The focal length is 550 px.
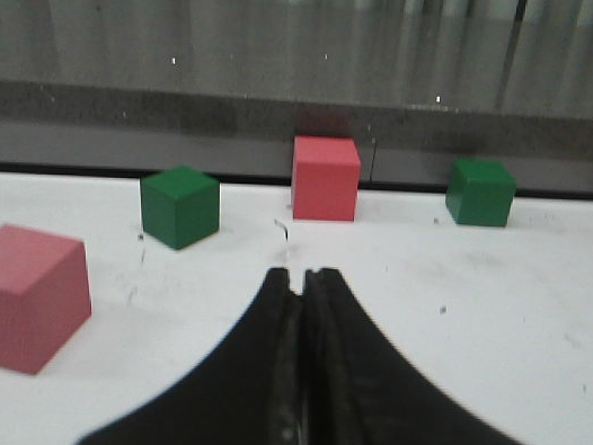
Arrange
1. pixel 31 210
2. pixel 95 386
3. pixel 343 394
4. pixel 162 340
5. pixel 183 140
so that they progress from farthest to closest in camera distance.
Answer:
pixel 183 140 > pixel 31 210 > pixel 162 340 > pixel 95 386 > pixel 343 394

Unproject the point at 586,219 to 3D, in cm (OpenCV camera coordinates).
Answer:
(30.0, -0.4, 56.9)

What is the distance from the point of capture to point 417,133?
22.02 inches

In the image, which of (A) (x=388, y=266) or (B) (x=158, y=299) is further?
(A) (x=388, y=266)

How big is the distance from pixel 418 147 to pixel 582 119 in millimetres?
167

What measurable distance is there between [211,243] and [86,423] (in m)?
0.192

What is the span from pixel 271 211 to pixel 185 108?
5.25 inches

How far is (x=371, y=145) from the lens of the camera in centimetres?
56.7

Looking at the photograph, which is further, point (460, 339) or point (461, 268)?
point (461, 268)

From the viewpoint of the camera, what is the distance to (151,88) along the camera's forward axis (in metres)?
0.540

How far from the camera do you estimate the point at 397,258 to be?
1.579 ft

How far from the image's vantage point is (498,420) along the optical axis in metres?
0.337

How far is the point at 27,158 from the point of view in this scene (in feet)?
1.880

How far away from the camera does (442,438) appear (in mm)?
63

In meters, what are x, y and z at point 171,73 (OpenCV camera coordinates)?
(-0.133, -0.159, 0.586)

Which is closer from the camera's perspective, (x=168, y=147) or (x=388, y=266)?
(x=388, y=266)

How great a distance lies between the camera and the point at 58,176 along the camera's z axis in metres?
0.572

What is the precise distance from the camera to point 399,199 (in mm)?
579

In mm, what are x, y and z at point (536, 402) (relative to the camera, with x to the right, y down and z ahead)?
(148, 111, 350)

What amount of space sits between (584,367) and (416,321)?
0.372 ft

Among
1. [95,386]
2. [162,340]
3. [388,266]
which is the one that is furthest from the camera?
[388,266]

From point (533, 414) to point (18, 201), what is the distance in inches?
18.17

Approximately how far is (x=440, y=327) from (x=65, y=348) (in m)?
0.254
